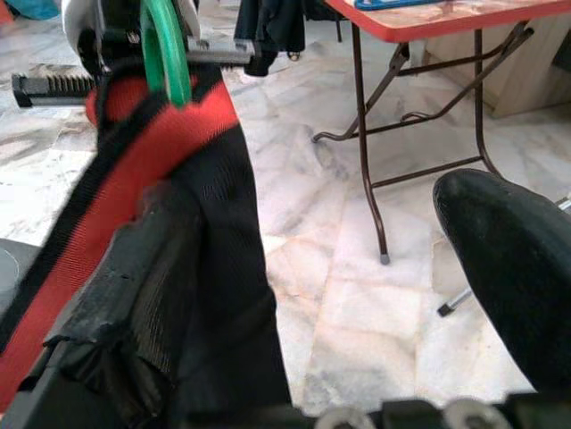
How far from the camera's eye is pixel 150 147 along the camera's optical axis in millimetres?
103

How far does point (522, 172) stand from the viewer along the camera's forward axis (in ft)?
4.13

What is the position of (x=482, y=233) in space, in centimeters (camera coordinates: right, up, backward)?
(4.5, -0.6, -8.2)

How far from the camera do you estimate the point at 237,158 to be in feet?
0.36

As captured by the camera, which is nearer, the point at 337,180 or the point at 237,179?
the point at 237,179

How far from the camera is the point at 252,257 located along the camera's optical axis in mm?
111

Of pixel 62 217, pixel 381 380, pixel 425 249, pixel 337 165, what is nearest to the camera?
pixel 62 217

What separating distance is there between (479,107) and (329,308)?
30.49 inches

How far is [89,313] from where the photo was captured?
0.198 feet

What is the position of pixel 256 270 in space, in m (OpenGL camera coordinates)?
(-0.009, -0.019, -0.113)

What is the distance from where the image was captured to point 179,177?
0.10m

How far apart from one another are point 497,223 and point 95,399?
84 millimetres

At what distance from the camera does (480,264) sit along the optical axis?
3.26 inches

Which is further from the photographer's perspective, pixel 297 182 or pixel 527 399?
pixel 297 182

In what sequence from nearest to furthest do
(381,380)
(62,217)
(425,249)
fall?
(62,217), (381,380), (425,249)

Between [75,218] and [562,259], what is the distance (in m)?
0.11

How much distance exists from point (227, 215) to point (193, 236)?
0.76 inches

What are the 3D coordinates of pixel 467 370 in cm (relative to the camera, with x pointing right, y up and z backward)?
(40.9, -36.2, -80.8)

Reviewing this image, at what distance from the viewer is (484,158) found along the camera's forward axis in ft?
4.00

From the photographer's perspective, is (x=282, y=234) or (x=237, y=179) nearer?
(x=237, y=179)

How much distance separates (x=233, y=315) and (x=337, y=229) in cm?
96.8

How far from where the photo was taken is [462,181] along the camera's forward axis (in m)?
0.09

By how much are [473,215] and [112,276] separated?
7.9 centimetres
